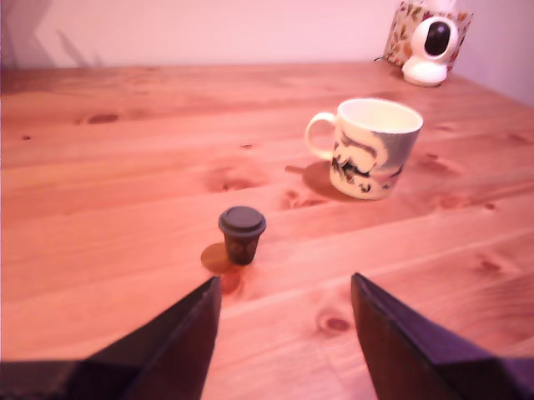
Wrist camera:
The real width of the cream ceramic mug is roughly 0.105 m.
